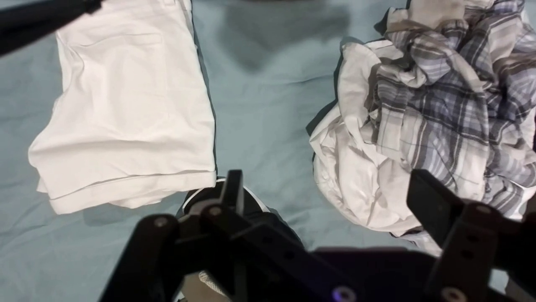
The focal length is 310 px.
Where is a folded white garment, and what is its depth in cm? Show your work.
Position in the image: (134, 105)
Opposite edges: (52, 109), (208, 96)
Apparent size = sqrt((208 - 52)^2 + (109 - 96)^2) = 157 px
Physical size ≈ 22.5 cm
Distance from the camera = focal length * physical size / apparent size = 310 * 22.5 / 157 = 44.4 cm
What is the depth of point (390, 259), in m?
0.093
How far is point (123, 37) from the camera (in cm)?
44.0
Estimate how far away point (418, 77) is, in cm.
39.4
